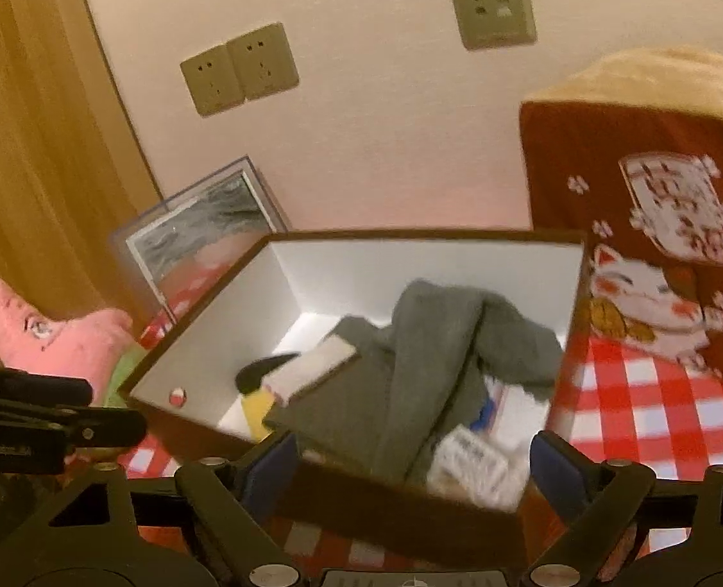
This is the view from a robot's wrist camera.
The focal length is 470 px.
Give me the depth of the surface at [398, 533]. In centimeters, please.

27.4 cm

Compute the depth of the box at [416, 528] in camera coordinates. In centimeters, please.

25.5 cm

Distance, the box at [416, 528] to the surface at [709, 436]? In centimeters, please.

24.3 cm

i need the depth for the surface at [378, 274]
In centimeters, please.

48.8 cm

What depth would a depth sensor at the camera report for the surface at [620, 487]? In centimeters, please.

7.5 cm

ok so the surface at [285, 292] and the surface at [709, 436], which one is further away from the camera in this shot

the surface at [285, 292]

